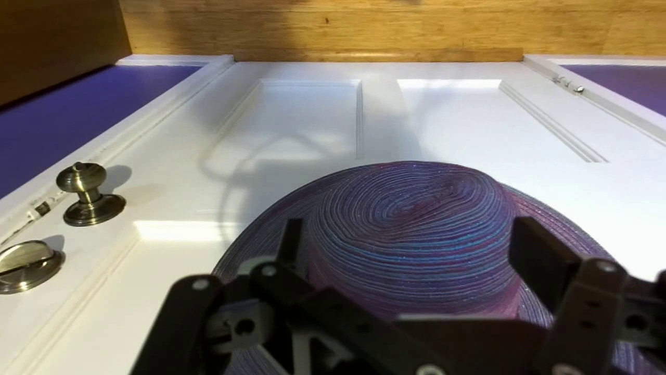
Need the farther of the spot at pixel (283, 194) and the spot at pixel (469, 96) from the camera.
spot at pixel (469, 96)
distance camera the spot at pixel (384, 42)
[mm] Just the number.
1105
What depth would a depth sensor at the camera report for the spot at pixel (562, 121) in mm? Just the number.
687
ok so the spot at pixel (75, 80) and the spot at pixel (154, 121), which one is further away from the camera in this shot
spot at pixel (75, 80)
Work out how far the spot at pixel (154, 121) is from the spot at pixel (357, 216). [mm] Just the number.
642
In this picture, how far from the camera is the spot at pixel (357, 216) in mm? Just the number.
272
